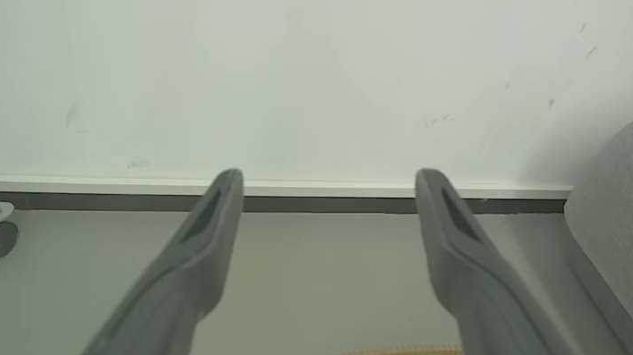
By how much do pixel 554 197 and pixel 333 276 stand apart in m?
0.467

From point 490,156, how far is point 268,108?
1.325ft

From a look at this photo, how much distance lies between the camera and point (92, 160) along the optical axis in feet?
2.271

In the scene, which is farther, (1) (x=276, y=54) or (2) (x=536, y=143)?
(2) (x=536, y=143)

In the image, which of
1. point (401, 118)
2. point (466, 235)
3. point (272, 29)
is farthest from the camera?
point (401, 118)

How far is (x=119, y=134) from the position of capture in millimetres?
670

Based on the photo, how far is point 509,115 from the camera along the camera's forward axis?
709 millimetres

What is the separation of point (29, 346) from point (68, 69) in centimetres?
37.8

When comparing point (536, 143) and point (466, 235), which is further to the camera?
point (536, 143)

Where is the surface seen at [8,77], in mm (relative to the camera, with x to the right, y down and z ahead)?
(-435, -142, 601)

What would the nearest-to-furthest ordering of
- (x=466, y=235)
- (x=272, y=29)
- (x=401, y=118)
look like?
(x=466, y=235), (x=272, y=29), (x=401, y=118)

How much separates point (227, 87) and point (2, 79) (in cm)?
31.8

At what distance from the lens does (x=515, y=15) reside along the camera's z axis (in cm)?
60.9

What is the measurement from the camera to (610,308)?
0.603 m

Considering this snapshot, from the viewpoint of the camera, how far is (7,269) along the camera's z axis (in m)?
0.640

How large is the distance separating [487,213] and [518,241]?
3.07 inches

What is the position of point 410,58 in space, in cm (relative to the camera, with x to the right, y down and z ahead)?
(14.4, -18.0, 63.6)

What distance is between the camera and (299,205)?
788 mm

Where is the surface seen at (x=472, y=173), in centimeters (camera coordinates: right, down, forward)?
(28.9, -0.9, 77.7)

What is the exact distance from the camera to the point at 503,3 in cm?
59.7

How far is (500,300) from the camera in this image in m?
0.073

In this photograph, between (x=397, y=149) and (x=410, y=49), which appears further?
(x=397, y=149)

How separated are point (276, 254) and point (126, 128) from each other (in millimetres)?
311
